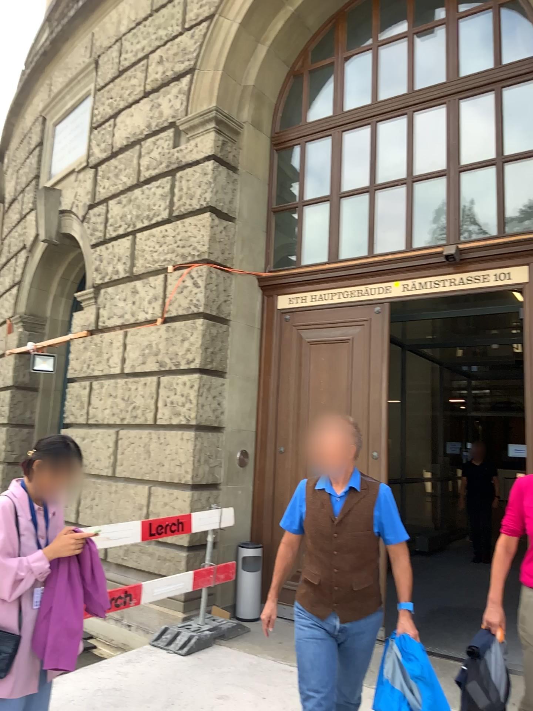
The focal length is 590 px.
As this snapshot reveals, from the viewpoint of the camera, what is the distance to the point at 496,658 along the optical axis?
8.81 feet

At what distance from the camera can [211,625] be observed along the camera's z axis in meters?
4.81

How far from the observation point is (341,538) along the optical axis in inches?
104

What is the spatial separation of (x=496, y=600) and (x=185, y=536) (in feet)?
7.99

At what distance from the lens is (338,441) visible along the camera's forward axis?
269 centimetres

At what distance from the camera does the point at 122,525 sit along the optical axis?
4168 mm

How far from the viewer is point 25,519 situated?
7.42ft

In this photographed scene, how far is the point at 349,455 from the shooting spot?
2.72 m

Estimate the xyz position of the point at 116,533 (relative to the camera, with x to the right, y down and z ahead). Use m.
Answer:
(-1.04, 1.23, 4.06)

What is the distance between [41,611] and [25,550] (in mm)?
230

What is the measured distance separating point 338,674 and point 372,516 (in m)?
0.69

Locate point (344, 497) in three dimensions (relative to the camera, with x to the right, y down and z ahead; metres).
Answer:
(0.35, 0.65, 2.69)

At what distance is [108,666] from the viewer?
13.3ft

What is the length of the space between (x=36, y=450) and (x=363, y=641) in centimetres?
167

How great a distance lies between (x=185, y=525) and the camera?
177 inches

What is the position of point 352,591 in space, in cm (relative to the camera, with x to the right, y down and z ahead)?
(38, 106, 264)
